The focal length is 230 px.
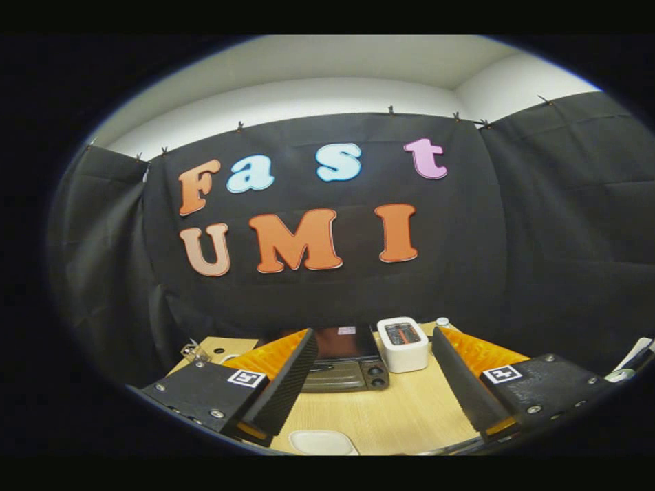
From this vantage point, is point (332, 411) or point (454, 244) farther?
point (454, 244)

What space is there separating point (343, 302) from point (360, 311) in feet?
0.247

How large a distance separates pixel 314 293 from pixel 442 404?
0.620 meters

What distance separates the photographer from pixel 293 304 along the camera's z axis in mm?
848

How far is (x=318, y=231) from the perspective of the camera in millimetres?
815

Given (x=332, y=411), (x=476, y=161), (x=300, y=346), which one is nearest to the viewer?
(x=300, y=346)

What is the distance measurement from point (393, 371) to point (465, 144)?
101.2 centimetres

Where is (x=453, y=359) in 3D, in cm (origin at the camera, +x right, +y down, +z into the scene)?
(6.0, 6.6, 8.5)

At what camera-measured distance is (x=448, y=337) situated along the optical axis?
11.0cm

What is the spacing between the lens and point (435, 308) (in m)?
0.812

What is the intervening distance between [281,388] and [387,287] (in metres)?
0.785

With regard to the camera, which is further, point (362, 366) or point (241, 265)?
point (241, 265)

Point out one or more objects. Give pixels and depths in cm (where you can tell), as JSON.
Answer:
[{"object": "white plate", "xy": [323, 441]}, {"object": "white cap", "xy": [444, 321]}, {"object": "white pop-up toaster", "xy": [403, 343], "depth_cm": 45.9}, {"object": "wooden table", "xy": [402, 410], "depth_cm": 32.2}, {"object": "dark toaster oven", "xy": [344, 359], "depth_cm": 41.6}]

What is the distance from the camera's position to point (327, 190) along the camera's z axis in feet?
2.628

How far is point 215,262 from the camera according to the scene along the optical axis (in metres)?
0.858

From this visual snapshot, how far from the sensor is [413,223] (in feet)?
2.584

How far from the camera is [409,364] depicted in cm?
44.8

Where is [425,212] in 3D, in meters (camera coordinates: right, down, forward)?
(0.363, -0.149, 0.781)
